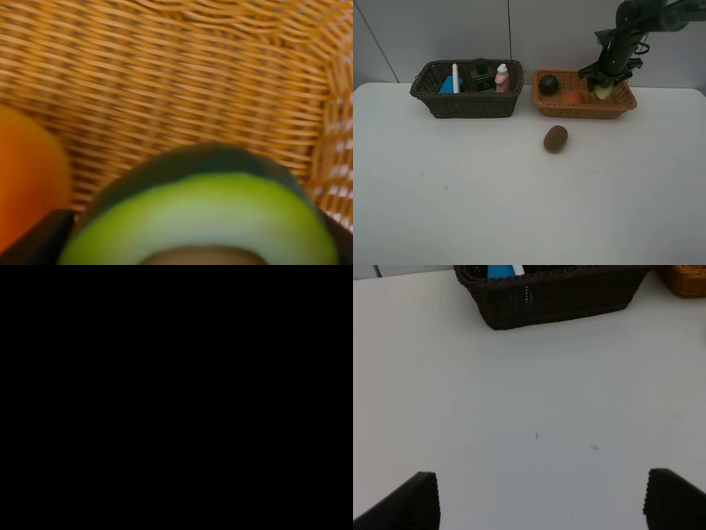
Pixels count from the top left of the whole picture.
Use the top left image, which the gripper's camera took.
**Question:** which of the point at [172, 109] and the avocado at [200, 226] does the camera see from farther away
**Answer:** The point at [172, 109].

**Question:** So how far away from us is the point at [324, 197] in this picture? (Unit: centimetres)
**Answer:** 20.0 cm.

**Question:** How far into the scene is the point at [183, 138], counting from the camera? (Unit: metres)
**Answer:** 0.199 m.

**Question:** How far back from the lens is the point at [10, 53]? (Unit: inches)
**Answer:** 7.4 in.

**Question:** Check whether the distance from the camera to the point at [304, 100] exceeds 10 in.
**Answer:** No.

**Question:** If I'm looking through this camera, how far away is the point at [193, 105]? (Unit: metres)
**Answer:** 0.200 m.

